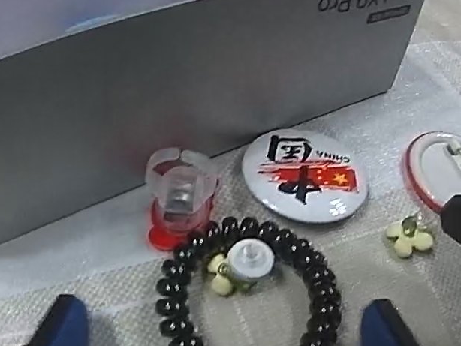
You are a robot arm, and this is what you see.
- What's the camera's distance to the grey box?
- 93 millimetres
- What's the camera's distance to the round white badge located at column 305, row 176?
- 146 millimetres
- how wide would u say the round white badge located at column 305, row 176 is
- 41 millimetres
